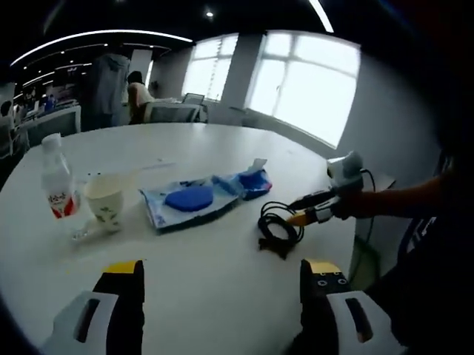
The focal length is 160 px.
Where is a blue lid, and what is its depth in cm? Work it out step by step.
Position in the image: (193, 199)
Edges: (164, 200), (212, 198)
Size in pixels = sqrt((212 - 164)^2 + (200 - 198)^2) = 48 px
Real size ≈ 10.2 cm
Distance from the camera = focal length * real size / size in pixels = 160 * 10.2 / 48 = 34.0 cm
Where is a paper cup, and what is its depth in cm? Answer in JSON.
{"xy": [104, 188], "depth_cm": 20.0}
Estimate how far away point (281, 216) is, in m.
0.36
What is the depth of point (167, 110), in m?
0.93
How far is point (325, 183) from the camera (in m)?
0.60
